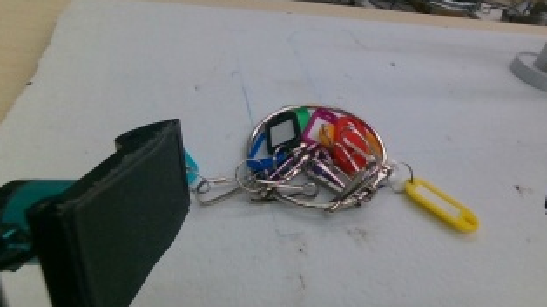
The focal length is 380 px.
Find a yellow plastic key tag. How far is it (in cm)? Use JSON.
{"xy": [455, 215], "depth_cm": 22.3}
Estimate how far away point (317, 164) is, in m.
0.214
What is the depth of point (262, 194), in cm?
19.9
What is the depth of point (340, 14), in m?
0.472
